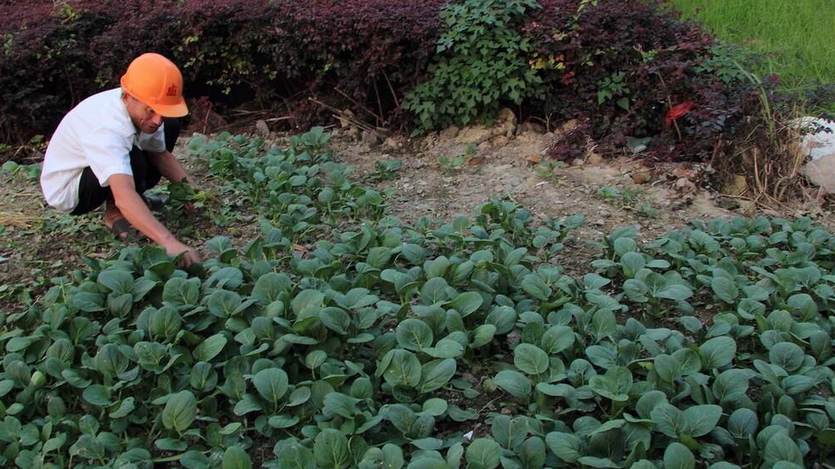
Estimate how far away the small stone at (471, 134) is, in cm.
487.1
